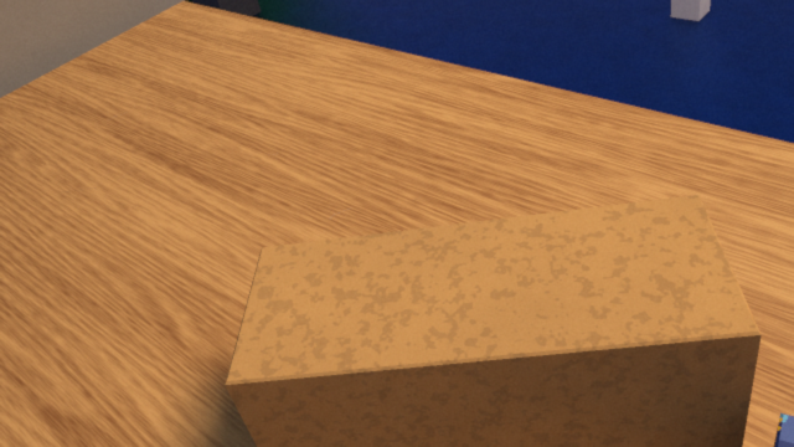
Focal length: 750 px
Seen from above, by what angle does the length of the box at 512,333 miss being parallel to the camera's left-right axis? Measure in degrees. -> 2
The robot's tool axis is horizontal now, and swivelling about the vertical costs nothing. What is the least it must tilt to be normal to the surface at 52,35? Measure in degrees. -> 0
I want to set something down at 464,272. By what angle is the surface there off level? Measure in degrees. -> 0
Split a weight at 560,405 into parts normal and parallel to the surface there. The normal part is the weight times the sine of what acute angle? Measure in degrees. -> 0
